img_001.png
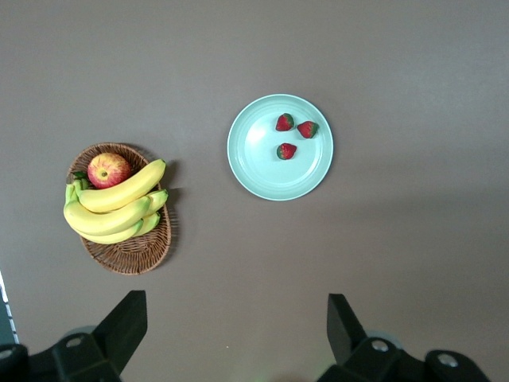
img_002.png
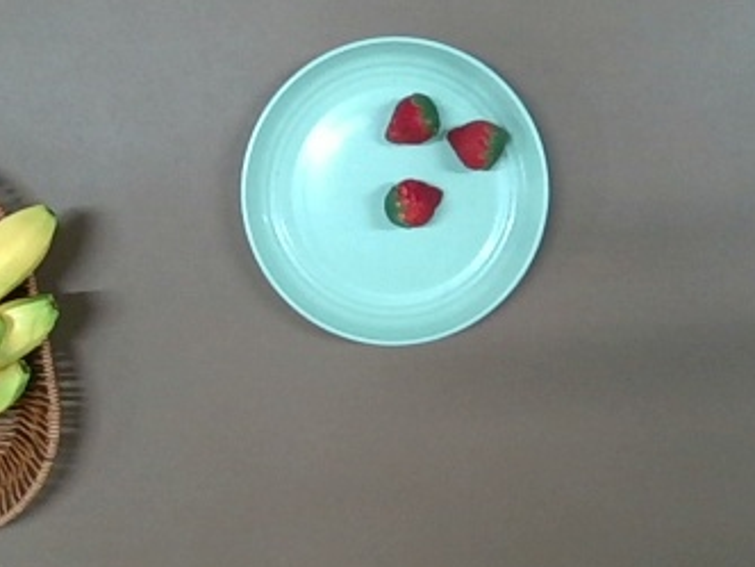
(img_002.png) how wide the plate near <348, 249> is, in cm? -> ~20 cm
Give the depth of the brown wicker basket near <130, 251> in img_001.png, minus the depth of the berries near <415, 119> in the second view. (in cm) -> 12 cm
